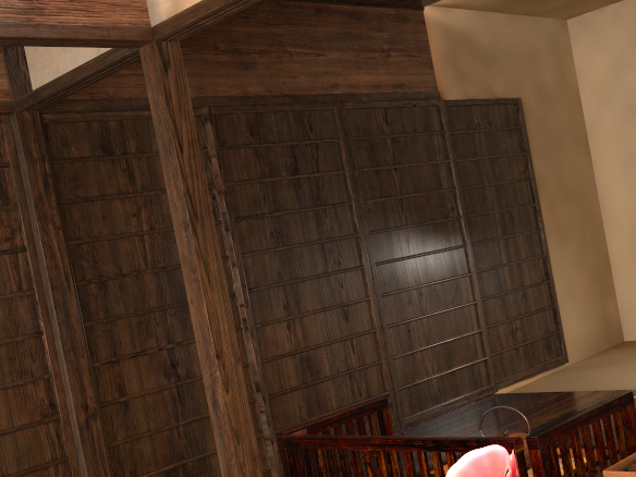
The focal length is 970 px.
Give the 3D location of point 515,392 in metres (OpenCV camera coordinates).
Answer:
(1.35, 1.06, 6.51)

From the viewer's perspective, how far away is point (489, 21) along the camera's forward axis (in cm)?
699

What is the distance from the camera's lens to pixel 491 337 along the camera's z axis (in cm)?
652

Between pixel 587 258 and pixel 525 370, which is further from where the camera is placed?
pixel 587 258

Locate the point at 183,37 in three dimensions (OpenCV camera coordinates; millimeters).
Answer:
(-487, -733, 3616)

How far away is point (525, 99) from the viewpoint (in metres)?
7.16

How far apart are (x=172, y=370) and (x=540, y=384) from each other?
286 cm

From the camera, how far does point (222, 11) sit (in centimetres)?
335

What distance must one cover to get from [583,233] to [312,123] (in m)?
2.84

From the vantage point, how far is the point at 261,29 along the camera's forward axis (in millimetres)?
5468

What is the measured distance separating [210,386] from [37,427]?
118 cm

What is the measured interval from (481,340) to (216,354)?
10.4 ft

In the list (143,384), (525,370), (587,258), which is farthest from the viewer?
(587,258)

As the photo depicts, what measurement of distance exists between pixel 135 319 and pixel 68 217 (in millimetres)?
584

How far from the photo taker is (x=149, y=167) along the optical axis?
16.2 ft

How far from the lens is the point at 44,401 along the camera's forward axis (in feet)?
14.5

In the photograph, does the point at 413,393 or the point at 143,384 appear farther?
the point at 413,393

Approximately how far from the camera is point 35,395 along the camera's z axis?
4.41m

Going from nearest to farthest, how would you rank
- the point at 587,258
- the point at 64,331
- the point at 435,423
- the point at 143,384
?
1. the point at 64,331
2. the point at 143,384
3. the point at 435,423
4. the point at 587,258

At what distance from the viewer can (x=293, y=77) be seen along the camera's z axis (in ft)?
18.3

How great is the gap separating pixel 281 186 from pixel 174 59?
186cm

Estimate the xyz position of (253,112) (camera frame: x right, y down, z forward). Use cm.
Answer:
(-35, -69, 536)
